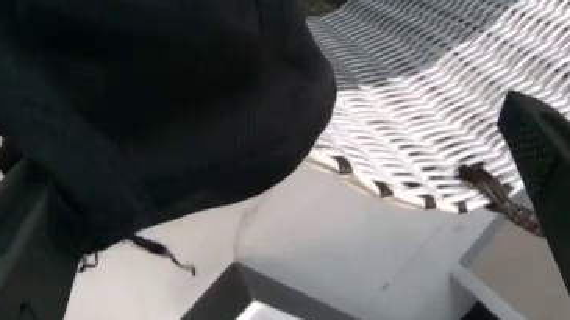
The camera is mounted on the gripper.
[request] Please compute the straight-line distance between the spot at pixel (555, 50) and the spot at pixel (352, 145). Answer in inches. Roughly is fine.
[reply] Approx. 8 inches.
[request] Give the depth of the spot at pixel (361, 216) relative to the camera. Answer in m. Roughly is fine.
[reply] Approx. 0.99 metres.
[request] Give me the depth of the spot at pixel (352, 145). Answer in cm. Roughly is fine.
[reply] Approx. 30 centimetres.
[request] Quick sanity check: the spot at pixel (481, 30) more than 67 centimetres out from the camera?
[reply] No.
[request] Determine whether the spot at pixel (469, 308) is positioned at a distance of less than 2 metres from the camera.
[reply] Yes.
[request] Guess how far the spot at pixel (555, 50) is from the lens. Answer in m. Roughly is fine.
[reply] Approx. 0.39 metres.
